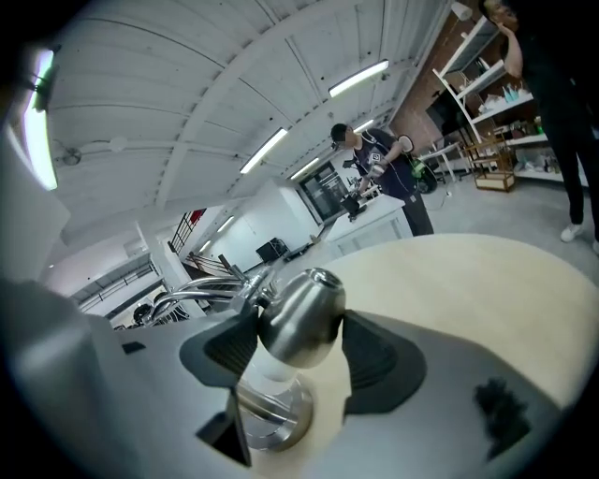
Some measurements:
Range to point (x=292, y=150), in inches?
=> It's roughly 152.2 inches from the lens.
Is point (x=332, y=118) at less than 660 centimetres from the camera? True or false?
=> true
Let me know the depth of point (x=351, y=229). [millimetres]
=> Close to 948 millimetres.
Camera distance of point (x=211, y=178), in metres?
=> Roughly 2.771 metres.
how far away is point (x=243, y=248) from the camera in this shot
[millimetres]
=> That's 5521 millimetres.
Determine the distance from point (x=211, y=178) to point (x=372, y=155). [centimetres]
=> Roughly 328.9 centimetres in a straight line.
